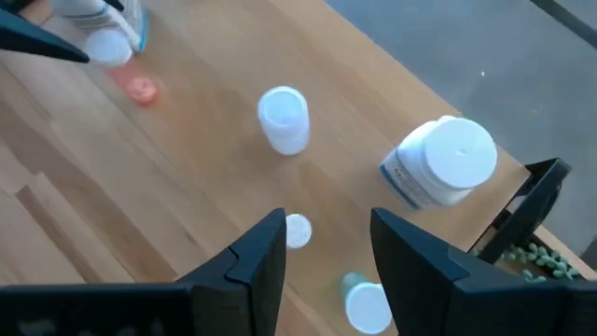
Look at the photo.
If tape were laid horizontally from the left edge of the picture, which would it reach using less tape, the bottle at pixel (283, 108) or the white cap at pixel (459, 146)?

The bottle.

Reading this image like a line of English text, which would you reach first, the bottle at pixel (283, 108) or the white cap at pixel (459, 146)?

The bottle.

